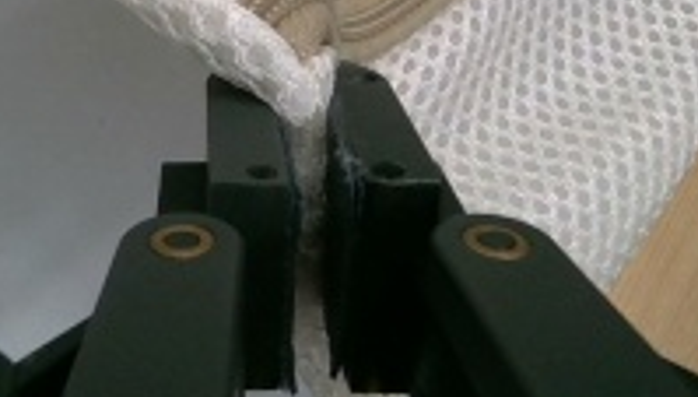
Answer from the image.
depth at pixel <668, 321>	25.4 cm.
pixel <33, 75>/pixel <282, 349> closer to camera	Pixel <282, 349>.
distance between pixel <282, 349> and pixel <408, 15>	9.5 cm.
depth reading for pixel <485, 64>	17.1 cm.
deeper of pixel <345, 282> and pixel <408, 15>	Pixel <408, 15>.
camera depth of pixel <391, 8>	15.9 cm.
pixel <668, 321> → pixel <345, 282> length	19.4 cm.
